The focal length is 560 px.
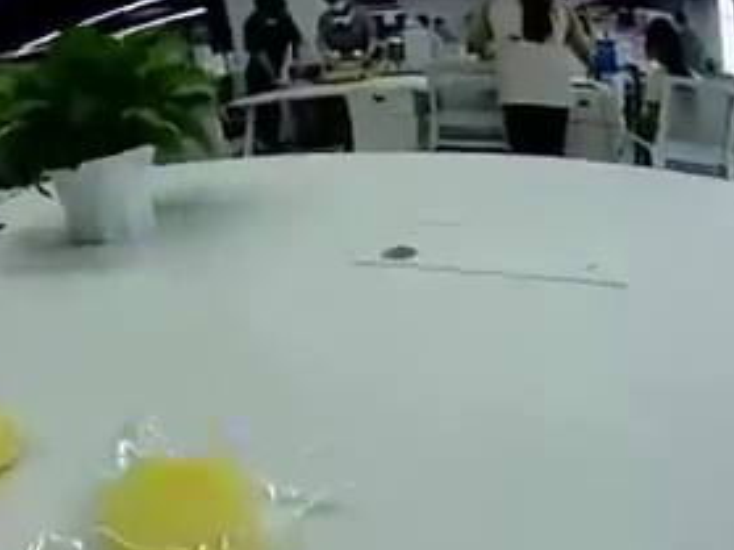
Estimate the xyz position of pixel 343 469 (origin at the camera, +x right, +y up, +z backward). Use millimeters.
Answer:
(-11, -112, -310)

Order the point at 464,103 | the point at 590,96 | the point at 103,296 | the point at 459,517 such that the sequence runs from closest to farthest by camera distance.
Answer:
1. the point at 459,517
2. the point at 103,296
3. the point at 590,96
4. the point at 464,103

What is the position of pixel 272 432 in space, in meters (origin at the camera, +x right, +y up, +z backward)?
(-0.060, -0.102, -0.343)

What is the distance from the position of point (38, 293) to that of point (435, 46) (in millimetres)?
5407

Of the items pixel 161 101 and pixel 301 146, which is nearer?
pixel 161 101

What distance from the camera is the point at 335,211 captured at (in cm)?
79.4

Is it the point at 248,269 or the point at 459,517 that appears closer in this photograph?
the point at 459,517

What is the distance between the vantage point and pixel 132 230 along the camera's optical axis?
0.777m

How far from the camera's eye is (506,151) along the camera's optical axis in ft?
10.101

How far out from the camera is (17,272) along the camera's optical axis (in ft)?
2.284

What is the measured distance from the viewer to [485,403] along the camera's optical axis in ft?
1.195

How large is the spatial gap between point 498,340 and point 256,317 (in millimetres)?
217

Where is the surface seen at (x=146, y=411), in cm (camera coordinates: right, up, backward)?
(-15.8, -9.8, -36.8)

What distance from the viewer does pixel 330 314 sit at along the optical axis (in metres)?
0.496

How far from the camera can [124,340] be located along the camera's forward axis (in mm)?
471

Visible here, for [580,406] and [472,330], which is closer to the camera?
[580,406]

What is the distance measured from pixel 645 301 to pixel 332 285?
1.035ft

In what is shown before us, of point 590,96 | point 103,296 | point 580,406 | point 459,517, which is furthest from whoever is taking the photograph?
point 590,96

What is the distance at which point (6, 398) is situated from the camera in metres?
0.387

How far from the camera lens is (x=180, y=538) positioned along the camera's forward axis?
212mm

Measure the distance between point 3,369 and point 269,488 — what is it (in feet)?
1.049

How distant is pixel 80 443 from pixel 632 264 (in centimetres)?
56.9

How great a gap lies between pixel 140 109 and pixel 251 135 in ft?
11.318
